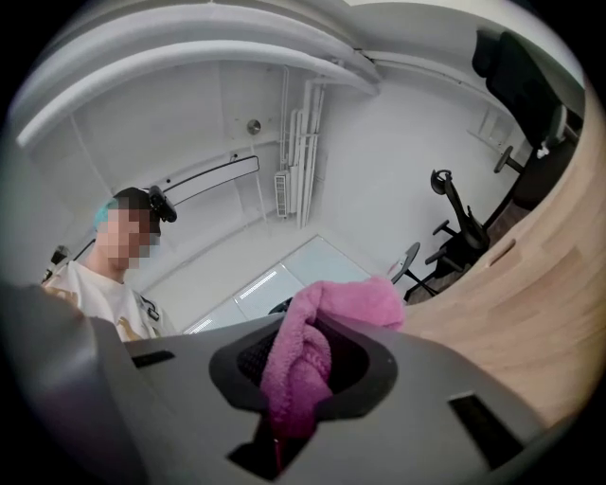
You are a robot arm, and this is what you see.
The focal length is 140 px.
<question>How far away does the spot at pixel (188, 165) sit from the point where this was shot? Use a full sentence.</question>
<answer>Looking through the camera, the spot at pixel (188, 165) is about 1.454 m away.</answer>
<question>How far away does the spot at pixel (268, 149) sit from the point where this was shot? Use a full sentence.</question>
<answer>Looking through the camera, the spot at pixel (268, 149) is about 2.150 m away.</answer>
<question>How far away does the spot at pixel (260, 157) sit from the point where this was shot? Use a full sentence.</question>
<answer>Looking through the camera, the spot at pixel (260, 157) is about 2.162 m away.</answer>
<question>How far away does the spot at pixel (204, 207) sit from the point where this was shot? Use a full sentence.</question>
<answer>Looking through the camera, the spot at pixel (204, 207) is about 2.030 m away.</answer>
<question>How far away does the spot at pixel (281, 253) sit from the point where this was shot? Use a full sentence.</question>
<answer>Looking through the camera, the spot at pixel (281, 253) is about 2.811 m away.</answer>
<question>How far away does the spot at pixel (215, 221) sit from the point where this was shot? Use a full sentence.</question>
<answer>Looking through the camera, the spot at pixel (215, 221) is about 2.319 m away.</answer>
